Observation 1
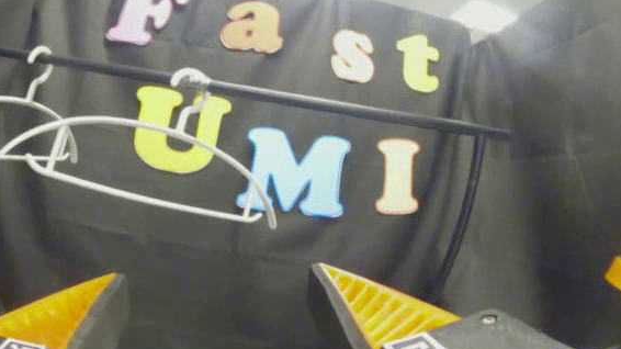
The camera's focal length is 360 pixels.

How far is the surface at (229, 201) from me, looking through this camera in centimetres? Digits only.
114.0
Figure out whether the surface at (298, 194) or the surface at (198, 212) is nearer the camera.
surface at (198, 212)
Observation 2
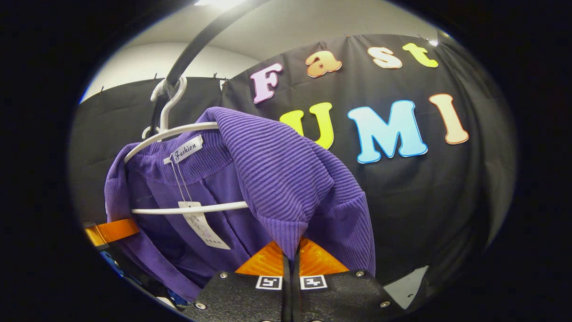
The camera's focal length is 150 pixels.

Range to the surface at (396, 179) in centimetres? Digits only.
56.8
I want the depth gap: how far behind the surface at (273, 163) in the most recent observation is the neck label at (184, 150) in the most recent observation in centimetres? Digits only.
3.1
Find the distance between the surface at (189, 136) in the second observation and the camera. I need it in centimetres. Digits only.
14.0
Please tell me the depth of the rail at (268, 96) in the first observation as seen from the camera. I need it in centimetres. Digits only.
43.4
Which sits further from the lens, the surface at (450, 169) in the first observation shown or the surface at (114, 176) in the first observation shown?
surface at (450, 169) in the first observation shown
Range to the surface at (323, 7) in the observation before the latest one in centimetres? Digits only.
131.9
